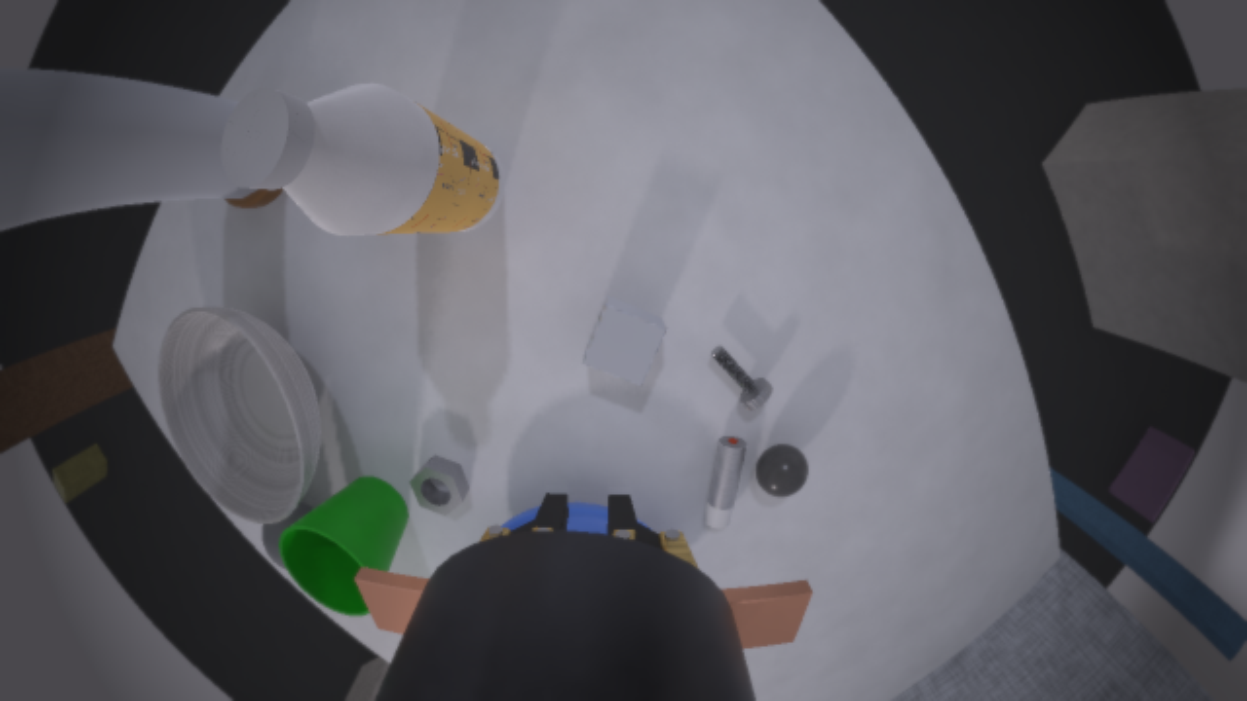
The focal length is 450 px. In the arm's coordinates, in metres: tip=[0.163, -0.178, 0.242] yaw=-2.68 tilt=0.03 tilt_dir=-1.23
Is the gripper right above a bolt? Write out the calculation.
Bolt: at (753, 388)
Where the gripper would land: (600, 374)
Offset right in the image ≈ 0.103 m
Offset up in the image ≈ -0.004 m
Image right, in the arm's axes = (cos(yaw), sin(yaw)) = (cos(-2.68), sin(-2.68)) = (-0.895, -0.445)
Image up, in the arm's axes = (-sin(yaw), cos(yaw)) = (0.445, -0.895)
Move = offset right * image right + offset up * image up = 0.103 * (-0.895, -0.445) + (-0.004) * (0.445, -0.895) = (-0.094, -0.042) m
Target = tip + move = (0.163, -0.178) + (-0.094, -0.042) = (0.069, -0.220) m
Distance to move = sqrt((-0.094)^2 + (-0.042)^2) = 0.103 m
Lined up (within 0.02 m)? 0.103 >= 0.02, so no
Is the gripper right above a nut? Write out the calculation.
Nut: at (437, 495)
Where the gripper would land: (600, 374)
Offset right in the image ≈ -0.131 m
Offset up in the image ≈ -0.100 m
Image right, in the arm's axes = (cos(yaw), sin(yaw)) = (cos(-2.68), sin(-2.68)) = (-0.895, -0.445)
Image up, in the arm's axes = (-sin(yaw), cos(yaw)) = (0.445, -0.895)
Move = offset right * image right + offset up * image up = -0.131 * (-0.895, -0.445) + (-0.100) * (0.445, -0.895) = (0.073, 0.148) m
Target = tip + move = (0.163, -0.178) + (0.073, 0.148) = (0.236, -0.030) m
Distance to move = sqrt(0.073^2 + 0.148^2) = 0.165 m
Lined up (within 0.02 m)? 0.165 >= 0.02, so no
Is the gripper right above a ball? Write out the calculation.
Ball: at (782, 470)
Where the gripper would land: (600, 374)
Offset right in the image ≈ 0.124 m
Offset up in the image ≈ -0.057 m
Image right, in the arm's axes = (cos(yaw), sin(yaw)) = (cos(-2.68), sin(-2.68)) = (-0.895, -0.445)
Image up, in the arm's axes = (-sin(yaw), cos(yaw)) = (0.445, -0.895)
Move = offset right * image right + offset up * image up = 0.124 * (-0.895, -0.445) + (-0.057) * (0.445, -0.895) = (-0.136, -0.004) m
Target = tip + move = (0.163, -0.178) + (-0.136, -0.004) = (0.027, -0.182) m
Distance to move = sqrt((-0.136)^2 + (-0.004)^2) = 0.136 m
Lined up (within 0.02 m)? 0.136 >= 0.02, so no
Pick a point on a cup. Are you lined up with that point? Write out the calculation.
Cup: at (357, 528)
Where the gripper would land: (600, 374)
Offset right in the image ≈ -0.170 m
Offset up in the image ≈ -0.093 m
Image right, in the arm's axes = (cos(yaw), sin(yaw)) = (cos(-2.68), sin(-2.68)) = (-0.895, -0.445)
Image up, in the arm's axes = (-sin(yaw), cos(yaw)) = (0.445, -0.895)
Move = offset right * image right + offset up * image up = -0.170 * (-0.895, -0.445) + (-0.093) * (0.445, -0.895) = (0.111, 0.159) m
Target = tip + move = (0.163, -0.178) + (0.111, 0.159) = (0.274, -0.019) m
Distance to move = sqrt(0.111^2 + 0.159^2) = 0.194 m
Lined up (within 0.02 m)? 0.194 >= 0.02, so no
